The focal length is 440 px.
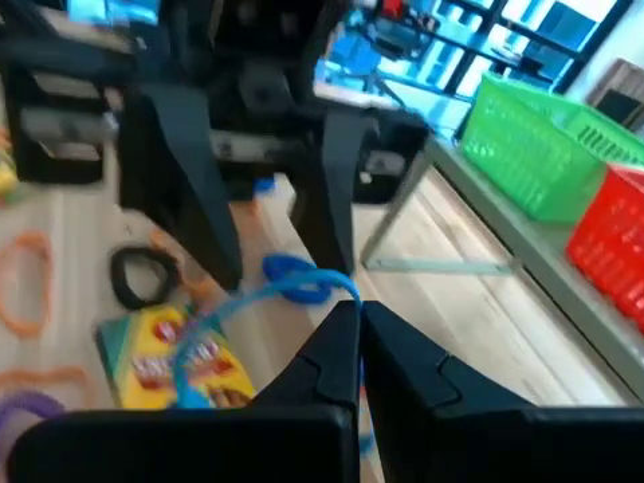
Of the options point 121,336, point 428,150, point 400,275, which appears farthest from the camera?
point 400,275

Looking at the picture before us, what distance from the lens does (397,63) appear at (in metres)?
3.56

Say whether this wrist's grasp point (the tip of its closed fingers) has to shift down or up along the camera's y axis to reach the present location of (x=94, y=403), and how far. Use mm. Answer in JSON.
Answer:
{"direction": "down", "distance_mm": 69}

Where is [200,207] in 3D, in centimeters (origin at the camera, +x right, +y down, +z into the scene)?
(-4.2, -1.2, 14.8)

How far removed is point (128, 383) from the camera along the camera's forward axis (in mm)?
237

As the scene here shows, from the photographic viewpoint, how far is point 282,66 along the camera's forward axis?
201 millimetres

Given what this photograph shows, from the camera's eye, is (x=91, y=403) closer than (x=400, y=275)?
Yes

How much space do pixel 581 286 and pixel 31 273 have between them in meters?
0.34

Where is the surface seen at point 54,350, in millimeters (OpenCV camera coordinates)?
(-152, 62, 244)

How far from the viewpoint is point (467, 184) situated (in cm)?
31.0

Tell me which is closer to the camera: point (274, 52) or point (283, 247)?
point (274, 52)

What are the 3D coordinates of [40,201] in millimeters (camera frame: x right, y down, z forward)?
(-211, -30, 322)

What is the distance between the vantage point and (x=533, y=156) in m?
0.29

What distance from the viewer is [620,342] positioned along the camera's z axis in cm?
21.5

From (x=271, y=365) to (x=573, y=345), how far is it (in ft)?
1.11

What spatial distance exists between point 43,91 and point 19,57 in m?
0.02

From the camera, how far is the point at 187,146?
6.22 inches

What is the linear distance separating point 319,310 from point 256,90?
0.664 ft

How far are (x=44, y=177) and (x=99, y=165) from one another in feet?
0.07

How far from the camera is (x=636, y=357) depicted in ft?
0.69

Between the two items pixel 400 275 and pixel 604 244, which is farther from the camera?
pixel 400 275

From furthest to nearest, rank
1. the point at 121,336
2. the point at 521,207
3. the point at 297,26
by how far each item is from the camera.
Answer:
1. the point at 521,207
2. the point at 121,336
3. the point at 297,26

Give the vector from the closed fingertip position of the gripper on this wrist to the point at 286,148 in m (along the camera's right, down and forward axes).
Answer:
(-0.028, -0.063, 0.098)

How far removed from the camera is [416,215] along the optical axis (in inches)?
20.99

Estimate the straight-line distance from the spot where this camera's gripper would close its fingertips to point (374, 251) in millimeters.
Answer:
302

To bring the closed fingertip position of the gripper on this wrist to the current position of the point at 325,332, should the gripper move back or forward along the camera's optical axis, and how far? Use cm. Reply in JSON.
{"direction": "back", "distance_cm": 2.5}

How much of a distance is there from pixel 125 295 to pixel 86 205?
0.330ft
